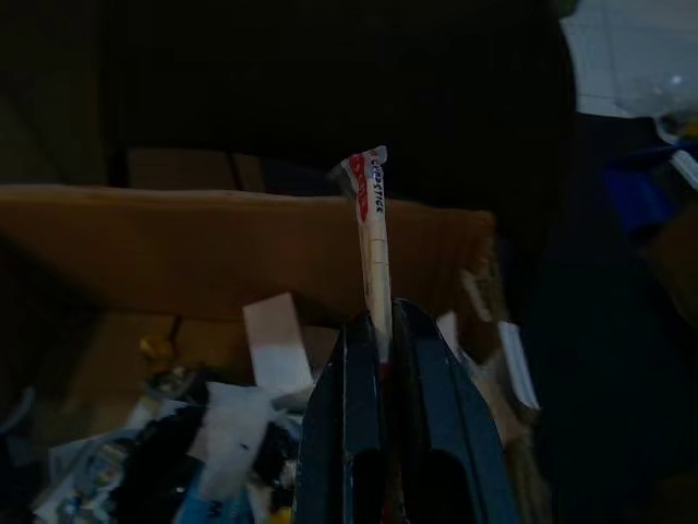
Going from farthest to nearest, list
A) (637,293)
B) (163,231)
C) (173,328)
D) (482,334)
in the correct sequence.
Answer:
(637,293)
(173,328)
(163,231)
(482,334)

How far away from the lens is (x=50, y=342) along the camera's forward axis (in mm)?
442

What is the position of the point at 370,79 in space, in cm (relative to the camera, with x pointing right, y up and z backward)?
(1.4, 11.8, -29.2)

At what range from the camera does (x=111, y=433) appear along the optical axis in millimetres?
367

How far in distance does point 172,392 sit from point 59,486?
100 mm

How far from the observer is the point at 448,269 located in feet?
1.044

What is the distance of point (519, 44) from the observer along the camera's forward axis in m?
0.257

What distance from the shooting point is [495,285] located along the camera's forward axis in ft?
0.846

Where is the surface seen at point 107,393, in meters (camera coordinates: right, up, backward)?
(-0.224, -0.127, -0.408)

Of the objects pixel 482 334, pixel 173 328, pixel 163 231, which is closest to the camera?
pixel 482 334

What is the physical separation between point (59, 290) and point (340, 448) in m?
0.462

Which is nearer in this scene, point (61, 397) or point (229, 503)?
point (229, 503)

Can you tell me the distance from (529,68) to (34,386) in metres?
0.495

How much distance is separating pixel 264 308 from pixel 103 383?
183 millimetres

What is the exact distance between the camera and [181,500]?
0.286 meters

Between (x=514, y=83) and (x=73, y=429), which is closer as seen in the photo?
(x=514, y=83)

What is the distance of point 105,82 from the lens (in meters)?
0.371

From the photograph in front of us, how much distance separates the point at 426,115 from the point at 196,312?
0.285 meters

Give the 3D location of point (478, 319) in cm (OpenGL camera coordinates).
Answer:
(7.4, -3.6, -25.5)

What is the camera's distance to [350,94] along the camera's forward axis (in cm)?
30.1

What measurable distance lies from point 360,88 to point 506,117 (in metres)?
0.097

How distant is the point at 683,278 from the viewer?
82.5cm

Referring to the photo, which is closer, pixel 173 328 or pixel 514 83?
pixel 514 83
